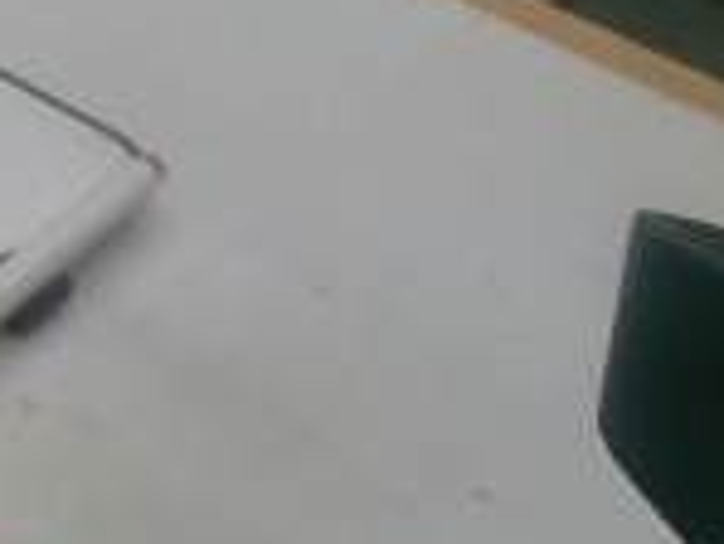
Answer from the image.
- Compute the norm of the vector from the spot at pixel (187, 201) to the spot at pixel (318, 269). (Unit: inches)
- 1.6 inches
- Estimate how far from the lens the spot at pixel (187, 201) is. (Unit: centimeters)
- 29.0 centimeters
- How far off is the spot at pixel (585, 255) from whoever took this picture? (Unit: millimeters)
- 339 millimeters
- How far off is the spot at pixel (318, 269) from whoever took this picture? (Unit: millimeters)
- 286 millimeters
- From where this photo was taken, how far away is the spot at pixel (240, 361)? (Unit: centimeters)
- 24.7 centimeters
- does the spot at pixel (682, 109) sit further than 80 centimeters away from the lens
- no
